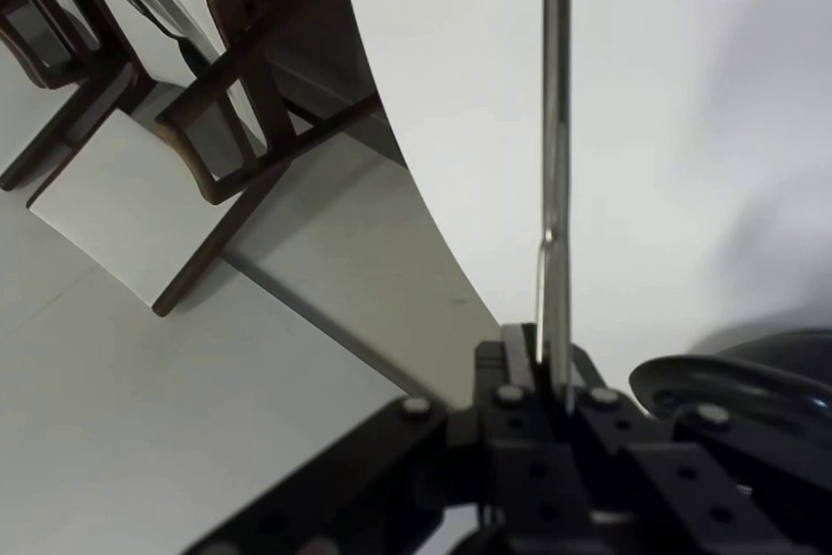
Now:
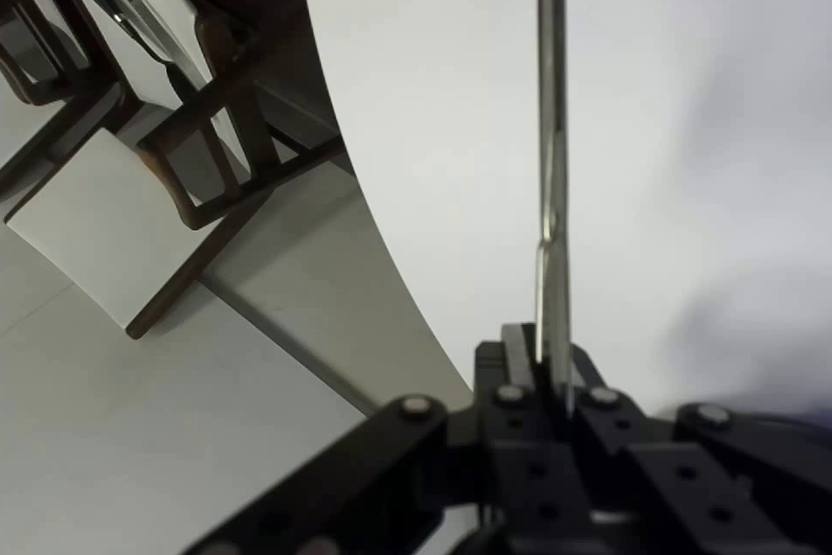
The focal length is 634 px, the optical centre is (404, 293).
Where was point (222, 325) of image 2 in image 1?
[247, 301]
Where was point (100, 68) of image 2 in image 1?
[112, 49]
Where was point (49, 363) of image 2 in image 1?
[80, 344]
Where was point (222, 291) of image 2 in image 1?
[244, 267]
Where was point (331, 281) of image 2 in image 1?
[351, 252]
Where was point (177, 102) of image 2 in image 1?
[190, 78]
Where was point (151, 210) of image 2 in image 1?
[170, 189]
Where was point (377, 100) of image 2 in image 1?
[409, 36]
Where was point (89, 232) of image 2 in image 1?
[110, 213]
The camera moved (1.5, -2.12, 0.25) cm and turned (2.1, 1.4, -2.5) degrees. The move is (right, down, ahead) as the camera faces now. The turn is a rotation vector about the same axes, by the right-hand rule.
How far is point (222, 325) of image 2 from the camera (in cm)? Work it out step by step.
Match in image 1: (247, 301)
Lens distortion: small
With the camera's turn undone = (247, 301) rotated by (-2.1, -1.4, 2.5) degrees = (230, 317)
Shift in x = 230 - 222 = 8 px, too small to triangulate
Depth ≈ 138.0 cm
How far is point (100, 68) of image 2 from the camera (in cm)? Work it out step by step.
Match in image 1: (112, 49)
Lens distortion: small
With the camera's turn undone = (112, 49) rotated by (-2.1, -1.4, 2.5) degrees = (108, 60)
Shift in x = 108 - 100 = 8 px, too small to triangulate
Depth ≈ 146.7 cm
